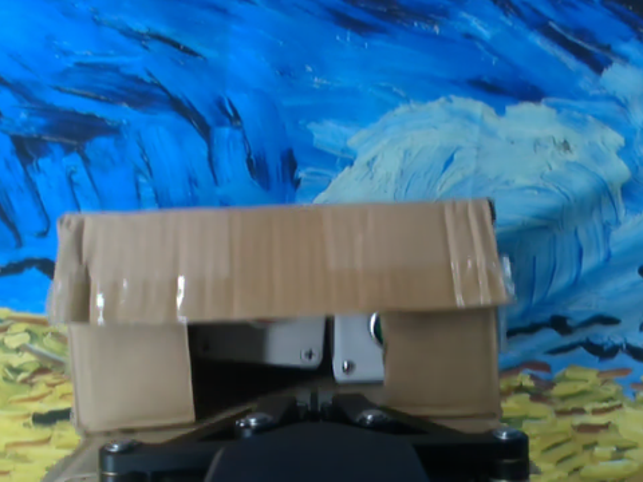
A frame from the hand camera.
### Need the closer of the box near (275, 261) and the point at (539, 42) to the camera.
The box near (275, 261) is nearer the lens.

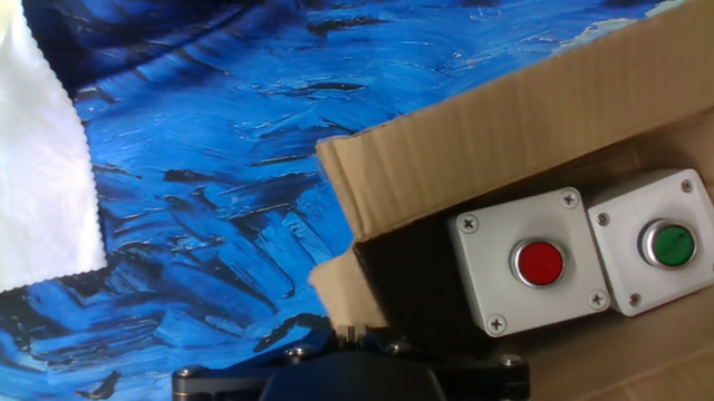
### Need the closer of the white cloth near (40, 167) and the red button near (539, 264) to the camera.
The red button is nearer the lens.

